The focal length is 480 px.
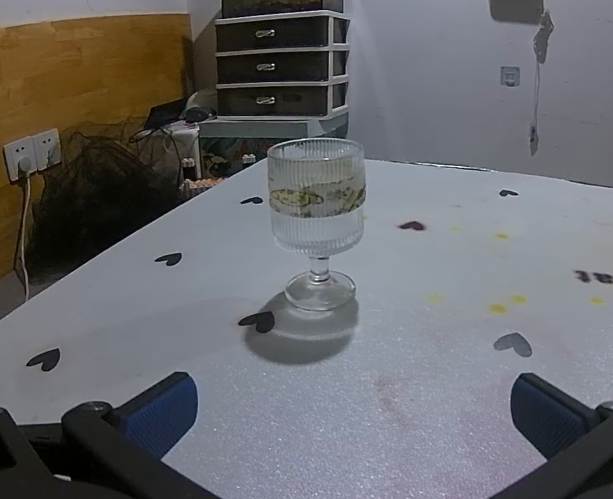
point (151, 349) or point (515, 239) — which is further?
point (515, 239)

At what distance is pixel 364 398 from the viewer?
268 millimetres

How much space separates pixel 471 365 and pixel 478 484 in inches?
3.80

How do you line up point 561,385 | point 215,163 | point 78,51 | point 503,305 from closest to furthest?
point 561,385, point 503,305, point 78,51, point 215,163

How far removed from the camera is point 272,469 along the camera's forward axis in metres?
0.223

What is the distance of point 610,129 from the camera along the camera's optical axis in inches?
41.36

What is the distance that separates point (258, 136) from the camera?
115.2 cm

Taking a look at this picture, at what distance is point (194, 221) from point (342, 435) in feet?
1.200

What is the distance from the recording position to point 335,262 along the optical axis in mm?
435

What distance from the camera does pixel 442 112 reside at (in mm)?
1232

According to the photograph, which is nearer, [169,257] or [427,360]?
[427,360]

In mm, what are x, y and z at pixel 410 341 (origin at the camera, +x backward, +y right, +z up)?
(-318, 71, -63)

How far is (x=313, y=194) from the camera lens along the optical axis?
0.317 meters

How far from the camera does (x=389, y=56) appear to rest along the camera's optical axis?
1.227 m

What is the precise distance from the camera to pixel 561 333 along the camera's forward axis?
31.0cm

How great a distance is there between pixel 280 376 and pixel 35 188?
911 millimetres

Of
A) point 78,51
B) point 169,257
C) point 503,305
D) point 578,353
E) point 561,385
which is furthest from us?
point 78,51

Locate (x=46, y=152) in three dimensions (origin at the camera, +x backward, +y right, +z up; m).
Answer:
(-0.965, -0.602, 0.223)

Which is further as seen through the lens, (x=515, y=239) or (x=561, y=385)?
(x=515, y=239)

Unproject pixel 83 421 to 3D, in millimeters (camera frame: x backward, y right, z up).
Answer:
(-86, -47, -34)

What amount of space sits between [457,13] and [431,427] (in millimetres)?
1171

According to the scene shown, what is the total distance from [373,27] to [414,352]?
1.135 m

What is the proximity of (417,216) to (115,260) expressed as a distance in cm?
33.4
